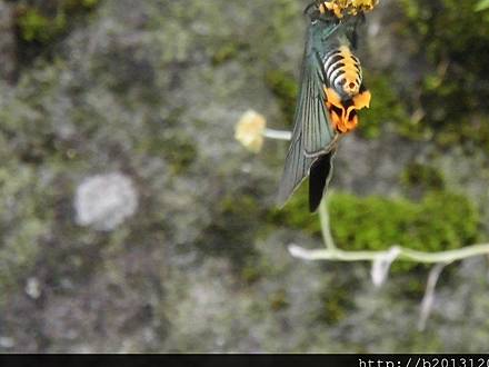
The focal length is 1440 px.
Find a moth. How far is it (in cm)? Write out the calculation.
Pixel: (325, 103)
Endpoints: (311, 210), (345, 17)
Size in the image = sqrt((345 - 311)^2 + (210 - 17)^2) = 196 px
True size ≈ 3.3 cm
Depth = focal length * true size / size in the image = 1440 * 3.3 / 196 = 24.2 cm
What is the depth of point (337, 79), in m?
0.240
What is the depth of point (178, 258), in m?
0.361
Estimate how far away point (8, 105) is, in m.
0.361
